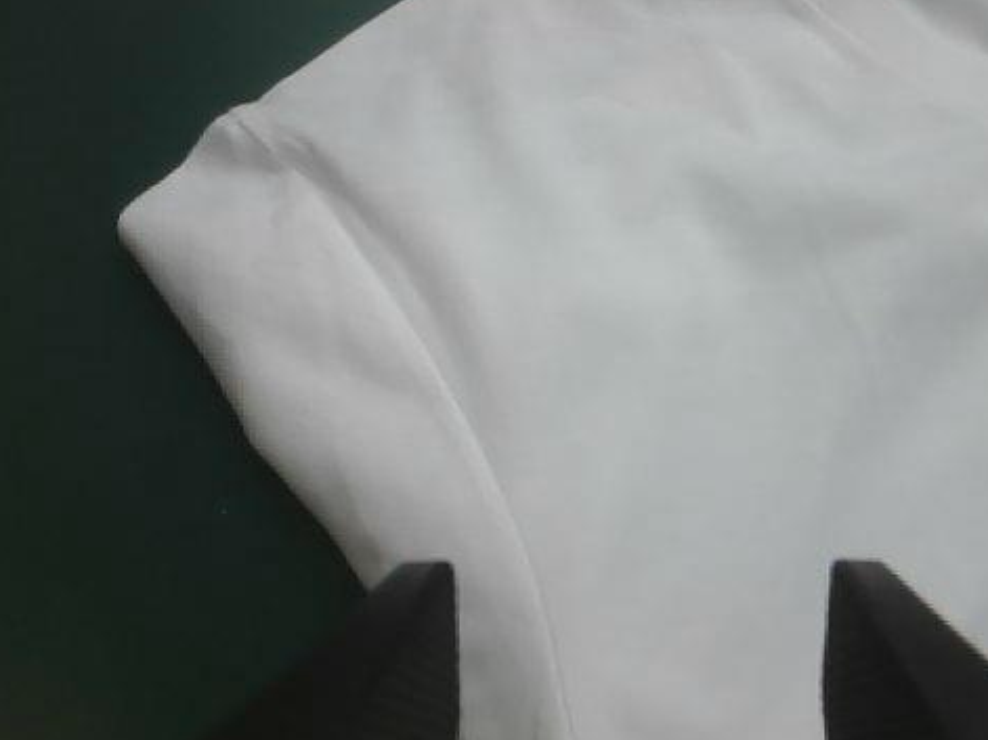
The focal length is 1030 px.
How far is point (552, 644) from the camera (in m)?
0.232
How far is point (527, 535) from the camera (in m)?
0.247
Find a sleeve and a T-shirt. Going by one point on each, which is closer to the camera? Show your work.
Sleeve: pixel (250, 250), depth ≈ 25.2 cm
T-shirt: pixel (701, 256), depth ≈ 28.2 cm
Compare the depths: 25.2 < 28.2
Answer: sleeve
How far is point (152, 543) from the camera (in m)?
0.249
